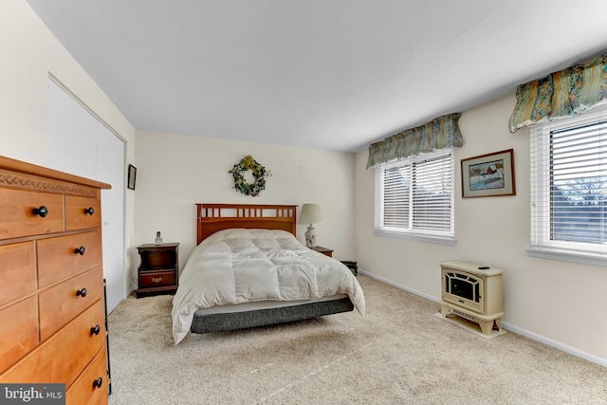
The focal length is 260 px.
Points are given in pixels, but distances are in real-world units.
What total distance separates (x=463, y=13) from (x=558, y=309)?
2480 millimetres

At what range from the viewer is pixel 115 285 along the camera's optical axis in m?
3.11

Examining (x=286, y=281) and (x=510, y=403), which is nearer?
(x=510, y=403)

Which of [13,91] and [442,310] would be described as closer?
[13,91]

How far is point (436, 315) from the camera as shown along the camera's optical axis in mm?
2932

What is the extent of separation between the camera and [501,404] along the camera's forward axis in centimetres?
159

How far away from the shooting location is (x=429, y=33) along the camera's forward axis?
1.74 metres

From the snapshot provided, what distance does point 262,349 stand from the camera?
86.0 inches

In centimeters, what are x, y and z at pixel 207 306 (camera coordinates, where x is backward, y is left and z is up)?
(-219, 80, -86)

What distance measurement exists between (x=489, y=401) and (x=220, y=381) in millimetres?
1710

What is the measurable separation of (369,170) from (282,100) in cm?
251

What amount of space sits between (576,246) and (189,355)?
10.9 ft

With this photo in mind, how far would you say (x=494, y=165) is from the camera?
2.75 metres

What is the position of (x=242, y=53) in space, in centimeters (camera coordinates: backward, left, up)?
(-198, 46, 112)

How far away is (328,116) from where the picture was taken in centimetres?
327

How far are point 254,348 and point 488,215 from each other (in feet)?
8.81

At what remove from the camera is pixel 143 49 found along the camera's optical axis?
193 cm

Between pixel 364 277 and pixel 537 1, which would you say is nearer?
pixel 537 1

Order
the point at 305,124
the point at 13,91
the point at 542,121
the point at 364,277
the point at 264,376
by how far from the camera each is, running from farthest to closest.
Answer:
the point at 364,277 > the point at 305,124 > the point at 542,121 > the point at 264,376 > the point at 13,91

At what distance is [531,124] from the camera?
2.38 meters

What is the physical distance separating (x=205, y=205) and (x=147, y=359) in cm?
245

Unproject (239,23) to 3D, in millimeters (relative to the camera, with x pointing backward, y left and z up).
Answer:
(-1660, 402, 1127)

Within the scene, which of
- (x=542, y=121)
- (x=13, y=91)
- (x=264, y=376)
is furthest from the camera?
(x=542, y=121)
